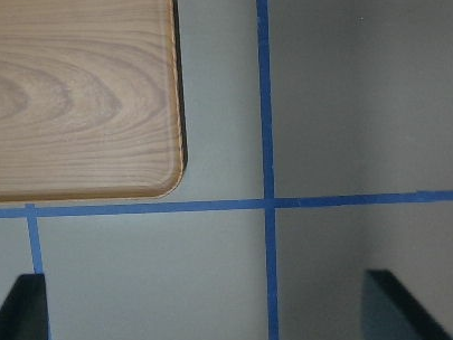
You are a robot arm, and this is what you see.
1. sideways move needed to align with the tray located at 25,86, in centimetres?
Left: 14.9 cm
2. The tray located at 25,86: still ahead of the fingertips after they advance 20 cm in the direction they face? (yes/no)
Yes
